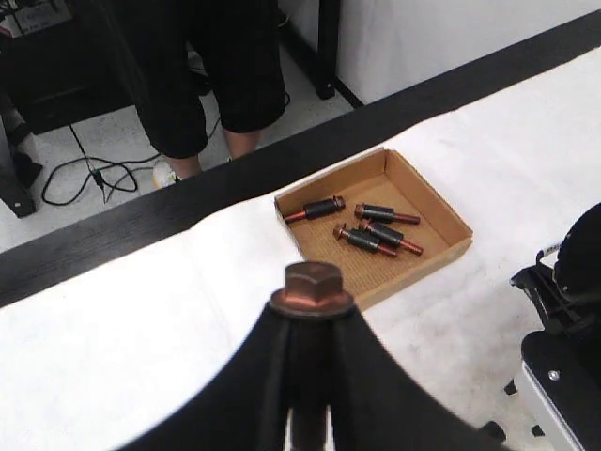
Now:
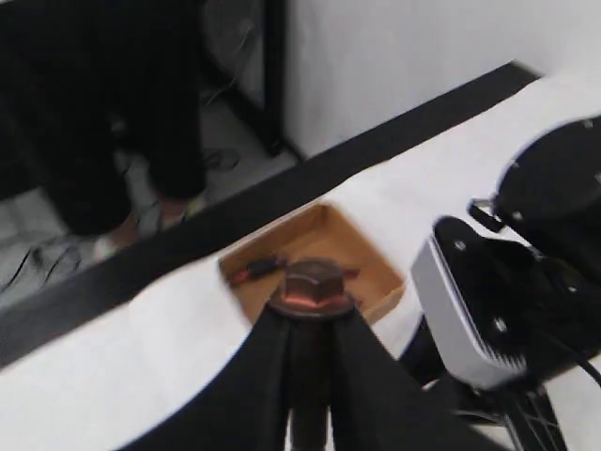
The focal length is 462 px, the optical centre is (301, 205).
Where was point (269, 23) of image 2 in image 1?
out of view
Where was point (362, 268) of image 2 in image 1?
[422, 218]
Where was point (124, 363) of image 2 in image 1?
[181, 286]
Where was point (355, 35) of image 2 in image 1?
out of view
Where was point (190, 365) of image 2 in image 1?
[243, 297]
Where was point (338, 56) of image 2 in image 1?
out of view
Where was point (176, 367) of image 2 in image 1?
[230, 297]
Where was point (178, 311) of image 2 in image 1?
[235, 243]
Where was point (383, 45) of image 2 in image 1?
out of view
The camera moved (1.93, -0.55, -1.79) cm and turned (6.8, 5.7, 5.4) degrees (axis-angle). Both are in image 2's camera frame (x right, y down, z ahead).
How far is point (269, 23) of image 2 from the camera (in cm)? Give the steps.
Same point in image 1: out of view, so can't triangulate
Depth by eye: about 128.5 cm
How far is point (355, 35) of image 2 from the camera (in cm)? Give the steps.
Same point in image 1: out of view, so can't triangulate
Depth by eye: about 106.0 cm
